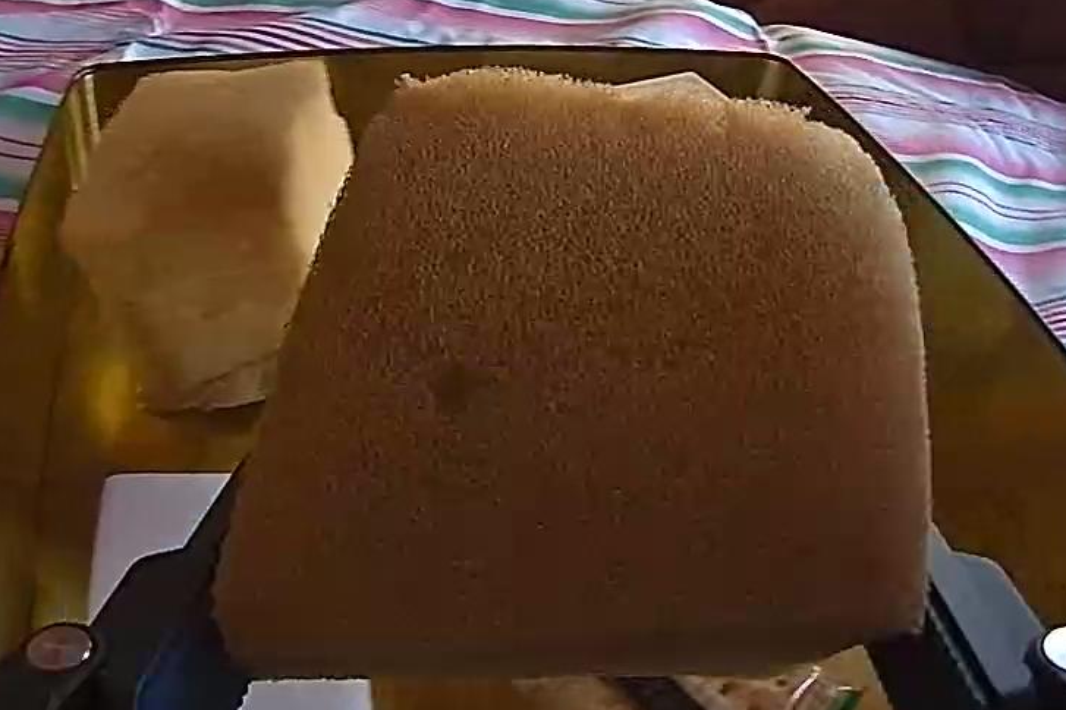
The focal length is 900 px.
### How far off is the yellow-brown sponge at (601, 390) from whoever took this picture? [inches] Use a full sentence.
The yellow-brown sponge at (601, 390) lies at roughly 3.3 in from the camera.

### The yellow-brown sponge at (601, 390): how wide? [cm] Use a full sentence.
In reality, the yellow-brown sponge at (601, 390) is 6.5 cm wide.

